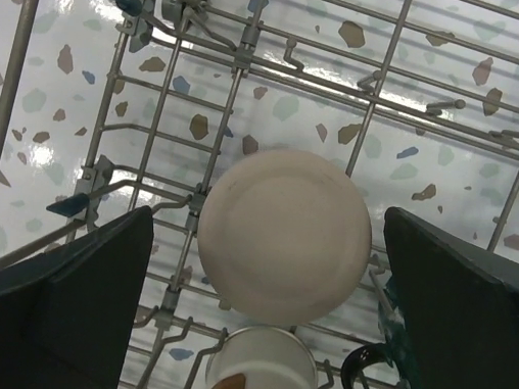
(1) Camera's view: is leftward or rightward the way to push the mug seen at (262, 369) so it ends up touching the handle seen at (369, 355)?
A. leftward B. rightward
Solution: B. rightward
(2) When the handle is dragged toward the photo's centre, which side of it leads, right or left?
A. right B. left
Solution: B. left
